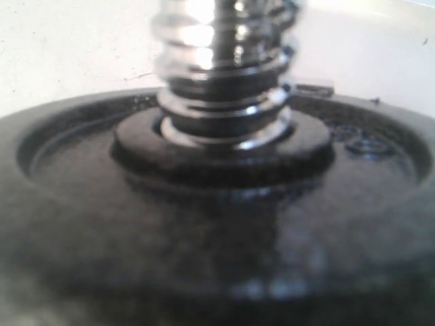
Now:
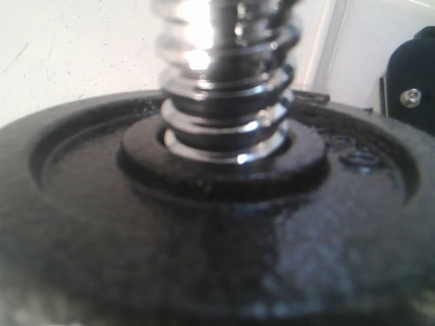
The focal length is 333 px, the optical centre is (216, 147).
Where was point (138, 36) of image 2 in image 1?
[60, 72]
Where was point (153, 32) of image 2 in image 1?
[78, 66]
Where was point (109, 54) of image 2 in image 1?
[26, 97]
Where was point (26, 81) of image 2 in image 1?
out of view
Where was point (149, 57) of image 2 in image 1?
[75, 96]
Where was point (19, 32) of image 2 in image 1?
out of view
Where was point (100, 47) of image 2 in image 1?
[15, 89]
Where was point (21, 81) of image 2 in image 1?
out of view
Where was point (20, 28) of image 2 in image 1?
out of view
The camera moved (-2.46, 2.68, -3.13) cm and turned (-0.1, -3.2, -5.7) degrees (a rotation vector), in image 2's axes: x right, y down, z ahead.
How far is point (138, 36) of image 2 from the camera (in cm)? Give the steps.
Same point in image 1: (60, 72)
Lens distortion: small
Without the rotation = (60, 72) rotated by (0.1, 3.2, 5.7) degrees = (90, 59)
Shift in x = 90 - 138 = -48 px
Pixels from centre = 90 - 216 = -126 px
Depth = (focal length * move right - pixels from centre * move ahead) / shift = (333 * (-2.46) - (-126) * (-3.13)) / (-48) = (-819.18 - 394.38) / (-48) = -1213.56 / (-48) = 25.3 cm
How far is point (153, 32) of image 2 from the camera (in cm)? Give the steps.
Same point in image 1: (78, 66)
Lens distortion: small
Without the rotation = (78, 66) rotated by (0.1, 3.2, 5.7) degrees = (108, 55)
Shift in x = 108 - 153 = -45 px
Pixels from centre = 108 - 216 = -108 px
Depth = (focal length * move right - pixels from centre * move ahead) / shift = (333 * (-2.46) - (-108) * (-3.13)) / (-45) = (-819.18 - 338.04) / (-45) = -1157.22 / (-45) = 25.7 cm
